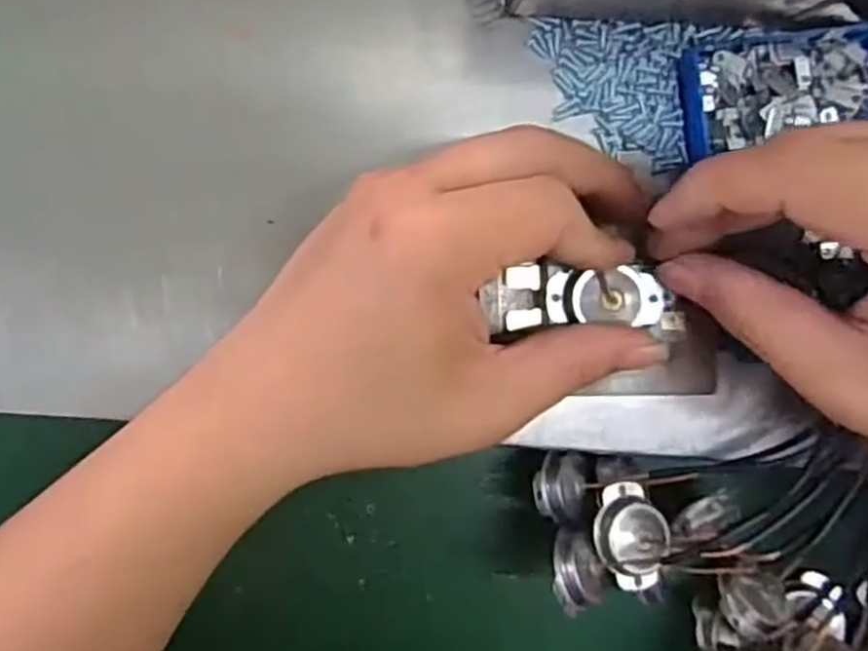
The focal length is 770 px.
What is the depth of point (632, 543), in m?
0.27
